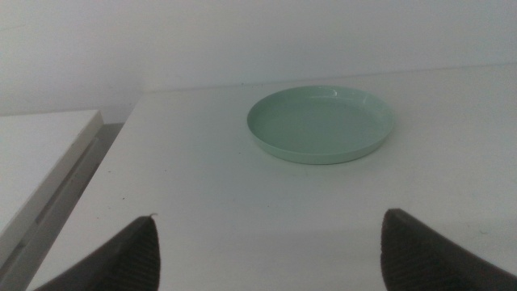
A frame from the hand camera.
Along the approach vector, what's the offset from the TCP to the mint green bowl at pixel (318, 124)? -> Estimated 0.356 metres.
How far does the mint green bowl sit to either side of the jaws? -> From here, 0.076 metres to the right.
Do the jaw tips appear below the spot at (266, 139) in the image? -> Yes.
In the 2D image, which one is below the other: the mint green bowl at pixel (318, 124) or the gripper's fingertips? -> The gripper's fingertips appear below the mint green bowl at pixel (318, 124) in the 2D image.
